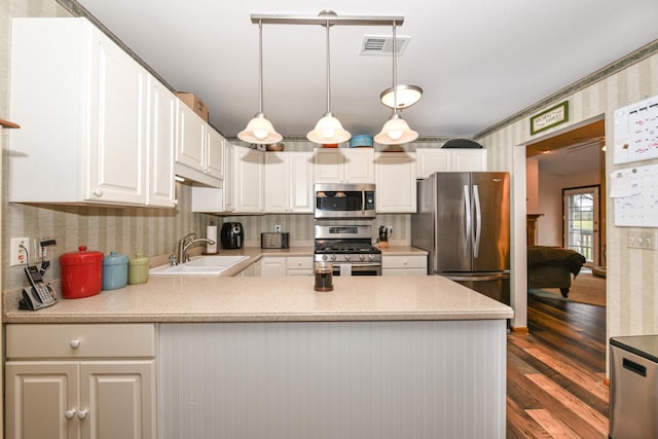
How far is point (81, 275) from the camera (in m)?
1.45
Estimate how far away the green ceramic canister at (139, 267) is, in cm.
178.5
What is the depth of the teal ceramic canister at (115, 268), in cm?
164.6
